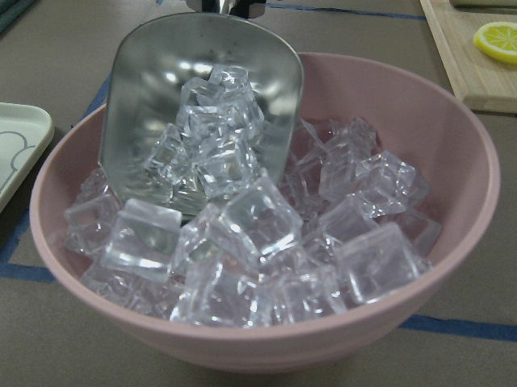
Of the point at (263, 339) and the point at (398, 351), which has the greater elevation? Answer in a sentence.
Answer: Of the point at (263, 339) and the point at (398, 351), the point at (263, 339) is higher.
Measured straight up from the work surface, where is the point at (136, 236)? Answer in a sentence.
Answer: The point at (136, 236) is 83 millimeters above the work surface.
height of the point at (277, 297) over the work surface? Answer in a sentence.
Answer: Measured up from the work surface, the point at (277, 297) is at 83 millimeters.
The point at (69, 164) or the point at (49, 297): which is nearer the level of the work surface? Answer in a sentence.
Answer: Of the point at (69, 164) and the point at (49, 297), the point at (49, 297) is lower.
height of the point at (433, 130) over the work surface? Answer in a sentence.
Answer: Relative to the work surface, the height of the point at (433, 130) is 87 millimeters.
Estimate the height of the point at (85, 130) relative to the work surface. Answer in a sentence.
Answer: Relative to the work surface, the height of the point at (85, 130) is 91 millimeters.
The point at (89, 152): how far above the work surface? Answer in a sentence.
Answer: The point at (89, 152) is 82 millimeters above the work surface.
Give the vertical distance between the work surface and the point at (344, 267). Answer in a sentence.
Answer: Measured up from the work surface, the point at (344, 267) is at 85 millimeters.
